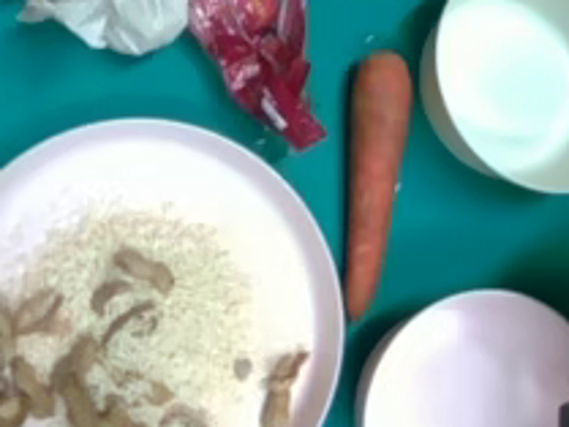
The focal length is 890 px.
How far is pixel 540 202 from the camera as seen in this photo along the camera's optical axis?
0.476 m

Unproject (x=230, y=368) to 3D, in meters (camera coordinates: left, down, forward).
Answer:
(0.026, 0.071, 0.420)

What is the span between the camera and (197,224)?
0.419 meters

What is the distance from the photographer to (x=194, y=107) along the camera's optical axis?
42.9cm

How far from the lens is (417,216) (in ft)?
1.499

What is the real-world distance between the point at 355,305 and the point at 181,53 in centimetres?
14.9

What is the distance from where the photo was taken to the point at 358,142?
432 millimetres

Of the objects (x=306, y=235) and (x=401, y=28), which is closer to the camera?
(x=306, y=235)

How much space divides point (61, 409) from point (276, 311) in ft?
0.353

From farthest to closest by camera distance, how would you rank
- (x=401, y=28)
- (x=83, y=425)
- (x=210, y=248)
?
(x=401, y=28) → (x=210, y=248) → (x=83, y=425)

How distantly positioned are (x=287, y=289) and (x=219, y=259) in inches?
1.42

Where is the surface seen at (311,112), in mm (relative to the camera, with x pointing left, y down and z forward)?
(-12, -47, 410)

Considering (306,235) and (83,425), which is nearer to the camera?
(83,425)

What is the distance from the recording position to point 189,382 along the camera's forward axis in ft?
1.353

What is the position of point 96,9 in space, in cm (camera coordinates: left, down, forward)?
(7.8, -8.5, 35.7)

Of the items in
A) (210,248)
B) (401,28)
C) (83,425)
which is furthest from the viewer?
(401,28)

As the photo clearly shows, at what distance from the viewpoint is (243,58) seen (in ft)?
1.362

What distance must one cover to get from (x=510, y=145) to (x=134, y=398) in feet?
0.742

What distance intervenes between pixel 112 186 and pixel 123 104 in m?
0.041

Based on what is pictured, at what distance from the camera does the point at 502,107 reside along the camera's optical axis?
46.7cm

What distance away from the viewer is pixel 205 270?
16.39 inches

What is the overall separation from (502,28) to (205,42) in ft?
0.527
